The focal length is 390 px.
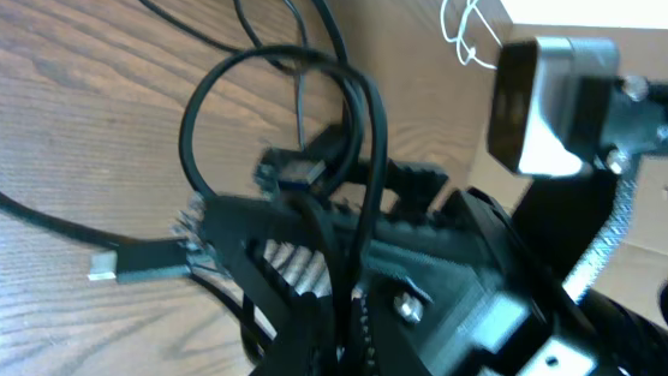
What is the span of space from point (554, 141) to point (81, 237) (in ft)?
0.983

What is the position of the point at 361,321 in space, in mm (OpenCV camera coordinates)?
(6, 27, 81)

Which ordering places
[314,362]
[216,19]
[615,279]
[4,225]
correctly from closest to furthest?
[314,362] → [4,225] → [216,19] → [615,279]

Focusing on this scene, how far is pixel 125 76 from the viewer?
0.883 ft

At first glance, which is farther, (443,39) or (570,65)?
(443,39)

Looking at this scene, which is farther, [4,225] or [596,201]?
[4,225]

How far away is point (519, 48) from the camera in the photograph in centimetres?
11.9

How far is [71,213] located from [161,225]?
0.227 feet

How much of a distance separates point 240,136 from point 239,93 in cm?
4.0

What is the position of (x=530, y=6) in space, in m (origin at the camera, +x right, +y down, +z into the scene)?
(0.401, -0.371, 0.772)

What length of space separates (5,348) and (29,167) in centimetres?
12.4

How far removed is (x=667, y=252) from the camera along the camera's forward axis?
707 millimetres

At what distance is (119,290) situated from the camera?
31.5 centimetres

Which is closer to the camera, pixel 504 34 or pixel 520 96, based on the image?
pixel 520 96

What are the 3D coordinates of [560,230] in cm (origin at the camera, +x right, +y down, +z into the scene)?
(7.3, 1.4, 12.4)

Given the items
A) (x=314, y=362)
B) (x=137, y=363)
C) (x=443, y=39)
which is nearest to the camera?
(x=314, y=362)

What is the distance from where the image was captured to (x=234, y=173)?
370 mm

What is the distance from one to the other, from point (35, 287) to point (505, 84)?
0.309 m

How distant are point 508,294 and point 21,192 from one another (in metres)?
0.280

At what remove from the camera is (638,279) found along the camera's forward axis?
28.86 inches

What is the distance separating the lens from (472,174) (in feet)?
3.041

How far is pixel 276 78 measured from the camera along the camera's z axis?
376 mm

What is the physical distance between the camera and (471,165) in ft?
3.013
